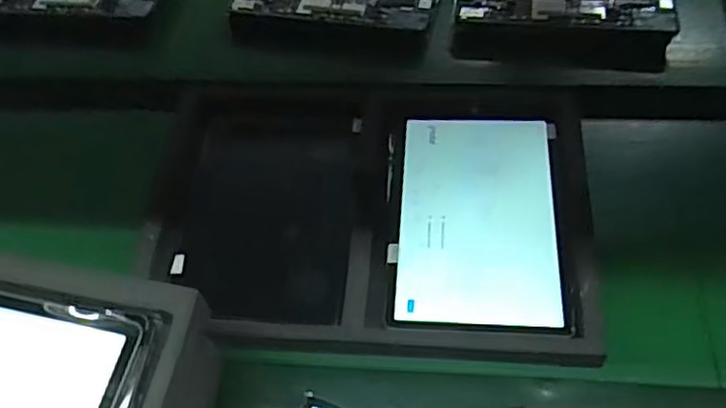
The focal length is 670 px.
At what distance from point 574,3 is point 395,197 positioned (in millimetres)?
373

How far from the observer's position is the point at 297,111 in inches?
29.93

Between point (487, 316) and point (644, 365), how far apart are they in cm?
14.6

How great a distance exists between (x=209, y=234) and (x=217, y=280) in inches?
2.29

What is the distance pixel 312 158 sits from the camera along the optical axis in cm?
72.5

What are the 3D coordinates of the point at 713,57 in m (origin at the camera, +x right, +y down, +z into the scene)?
(0.436, -0.182, 0.833)

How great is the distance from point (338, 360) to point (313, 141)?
25.8 cm

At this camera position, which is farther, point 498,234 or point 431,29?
point 431,29

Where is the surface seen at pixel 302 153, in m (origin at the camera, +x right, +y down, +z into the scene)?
(-0.066, -0.056, 0.730)

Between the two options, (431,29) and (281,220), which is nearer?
(281,220)

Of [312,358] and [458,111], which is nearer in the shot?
[312,358]

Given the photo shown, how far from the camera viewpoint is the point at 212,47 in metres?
0.91

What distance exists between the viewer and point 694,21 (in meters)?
0.88

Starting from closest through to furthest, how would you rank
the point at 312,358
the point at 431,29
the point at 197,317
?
the point at 197,317, the point at 312,358, the point at 431,29

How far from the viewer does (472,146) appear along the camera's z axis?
731 millimetres

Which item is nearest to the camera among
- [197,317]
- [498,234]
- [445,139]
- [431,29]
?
[197,317]

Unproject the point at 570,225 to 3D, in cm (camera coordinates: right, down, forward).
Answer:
(20.1, 2.1, 64.9)

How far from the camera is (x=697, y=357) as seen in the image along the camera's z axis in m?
0.60

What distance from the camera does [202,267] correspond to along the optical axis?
2.095ft

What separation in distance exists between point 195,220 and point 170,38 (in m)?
0.37

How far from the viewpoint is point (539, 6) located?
0.86 m

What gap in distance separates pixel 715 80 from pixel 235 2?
2.075 feet

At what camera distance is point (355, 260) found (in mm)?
629
